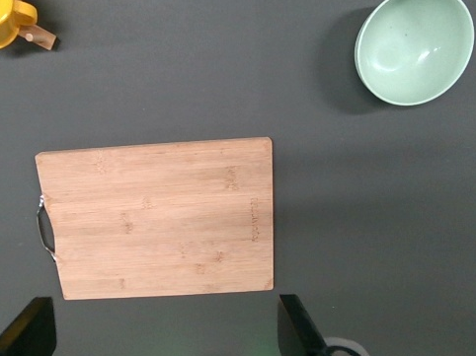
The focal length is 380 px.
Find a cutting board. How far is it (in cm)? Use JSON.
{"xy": [159, 220], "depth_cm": 55.9}
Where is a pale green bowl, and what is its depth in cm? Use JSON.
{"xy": [416, 40], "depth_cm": 48.0}
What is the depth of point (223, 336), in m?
0.628
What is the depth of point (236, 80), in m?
0.511
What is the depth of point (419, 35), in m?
0.476
